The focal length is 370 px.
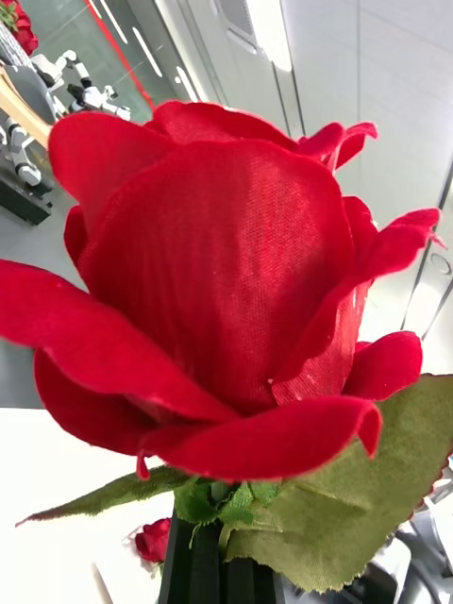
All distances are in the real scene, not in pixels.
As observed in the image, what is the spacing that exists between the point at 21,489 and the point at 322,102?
11.945ft

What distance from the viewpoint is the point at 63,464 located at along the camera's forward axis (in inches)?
24.48

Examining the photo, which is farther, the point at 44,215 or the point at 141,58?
the point at 141,58

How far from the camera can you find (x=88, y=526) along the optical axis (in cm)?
57.9

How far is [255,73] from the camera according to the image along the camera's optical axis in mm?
3890

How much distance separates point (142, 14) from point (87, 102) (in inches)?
98.57

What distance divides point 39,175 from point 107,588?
3.372m

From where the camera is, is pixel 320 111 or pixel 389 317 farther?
pixel 389 317

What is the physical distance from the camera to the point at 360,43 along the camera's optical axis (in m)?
2.510

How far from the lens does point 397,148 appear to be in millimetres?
2859

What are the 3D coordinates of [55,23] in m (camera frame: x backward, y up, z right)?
(-3.779, 2.889, -1.748)

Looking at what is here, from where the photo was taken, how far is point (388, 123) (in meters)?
2.777

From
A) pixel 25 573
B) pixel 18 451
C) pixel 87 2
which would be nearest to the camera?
pixel 25 573

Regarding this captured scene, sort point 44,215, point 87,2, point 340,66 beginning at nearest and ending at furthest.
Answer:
point 340,66
point 44,215
point 87,2

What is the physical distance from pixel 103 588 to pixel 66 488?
0.153 metres

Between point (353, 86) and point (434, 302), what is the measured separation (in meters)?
2.292

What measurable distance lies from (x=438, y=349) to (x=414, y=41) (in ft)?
10.841

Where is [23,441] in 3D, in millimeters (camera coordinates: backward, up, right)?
(-578, -219, -317)

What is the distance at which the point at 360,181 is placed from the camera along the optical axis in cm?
356.4

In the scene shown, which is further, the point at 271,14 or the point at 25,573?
the point at 271,14

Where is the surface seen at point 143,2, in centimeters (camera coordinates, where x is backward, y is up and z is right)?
(-422.7, 347.3, -93.1)

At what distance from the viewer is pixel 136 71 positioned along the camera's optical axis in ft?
15.364

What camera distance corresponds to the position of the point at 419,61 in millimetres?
2227
